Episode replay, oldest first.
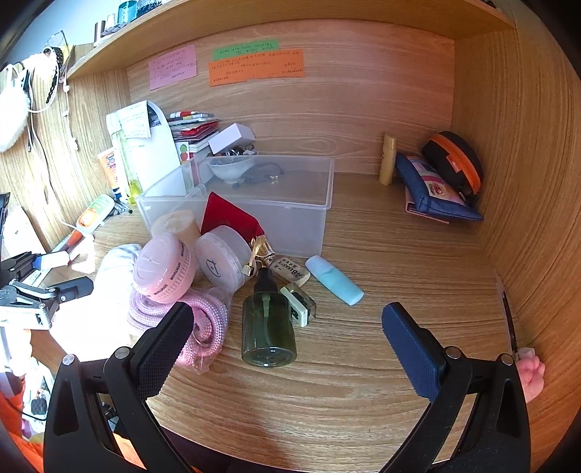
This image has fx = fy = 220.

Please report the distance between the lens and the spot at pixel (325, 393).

The spot at pixel (325, 393) lies at roughly 5.6 inches from the camera.

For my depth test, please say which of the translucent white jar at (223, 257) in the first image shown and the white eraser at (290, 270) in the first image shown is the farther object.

Between the translucent white jar at (223, 257) in the first image shown and the white eraser at (290, 270) in the first image shown, the object deeper in the scene is the white eraser.

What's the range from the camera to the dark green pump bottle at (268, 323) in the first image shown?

In camera coordinates, the dark green pump bottle at (268, 323) in the first image shown has a depth of 6.2 inches.

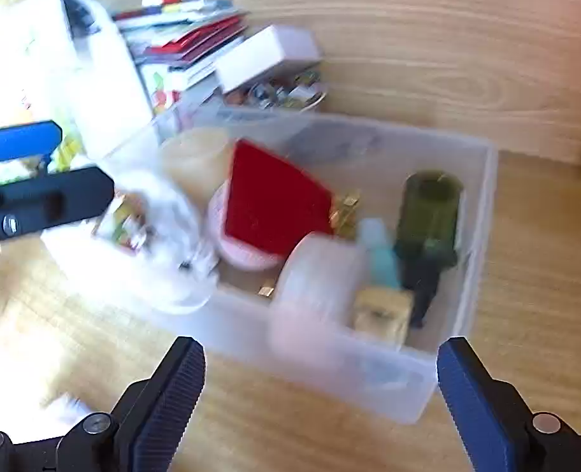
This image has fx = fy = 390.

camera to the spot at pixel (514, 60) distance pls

As far as I can tell, the spot at pixel (514, 60) is 10.9 inches from the camera.

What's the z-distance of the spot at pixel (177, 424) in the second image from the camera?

The camera is separated from the spot at pixel (177, 424) in the second image by 3.5 inches.

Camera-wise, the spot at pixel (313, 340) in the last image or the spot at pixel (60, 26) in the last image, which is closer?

Comparing the spot at pixel (313, 340) in the last image and the spot at pixel (60, 26) in the last image, the smaller distance from the camera belongs to the spot at pixel (313, 340) in the last image.

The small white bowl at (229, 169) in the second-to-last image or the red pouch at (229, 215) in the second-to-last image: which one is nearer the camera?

From the camera's viewpoint, the closer of the small white bowl at (229, 169) in the second-to-last image and the red pouch at (229, 215) in the second-to-last image is the red pouch.

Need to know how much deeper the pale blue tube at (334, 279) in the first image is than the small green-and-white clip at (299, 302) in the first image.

From the camera, the pale blue tube at (334, 279) in the first image is more distant than the small green-and-white clip at (299, 302) in the first image by 1.2 inches.

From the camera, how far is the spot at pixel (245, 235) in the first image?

The spot at pixel (245, 235) in the first image has a depth from the camera of 8.9 inches.

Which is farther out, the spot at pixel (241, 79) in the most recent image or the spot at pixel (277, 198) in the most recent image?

Between the spot at pixel (241, 79) in the most recent image and the spot at pixel (277, 198) in the most recent image, the greater distance from the camera belongs to the spot at pixel (241, 79) in the most recent image.

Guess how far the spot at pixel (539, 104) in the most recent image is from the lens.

Along the camera's viewing axis, the spot at pixel (539, 104) in the most recent image is 11.4 inches out.

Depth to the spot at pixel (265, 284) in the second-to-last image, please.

The estimated depth of the spot at pixel (265, 284) in the second-to-last image from the camera is 7.9 inches.

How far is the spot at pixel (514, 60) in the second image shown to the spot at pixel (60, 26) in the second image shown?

A string stretched from the spot at pixel (514, 60) in the second image shown to the spot at pixel (60, 26) in the second image shown would measure 14.7 inches.

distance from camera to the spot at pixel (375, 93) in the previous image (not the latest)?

From where the picture was taken, the spot at pixel (375, 93) in the previous image (not the latest) is about 13.6 inches away.

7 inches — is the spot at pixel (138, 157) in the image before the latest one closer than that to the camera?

No

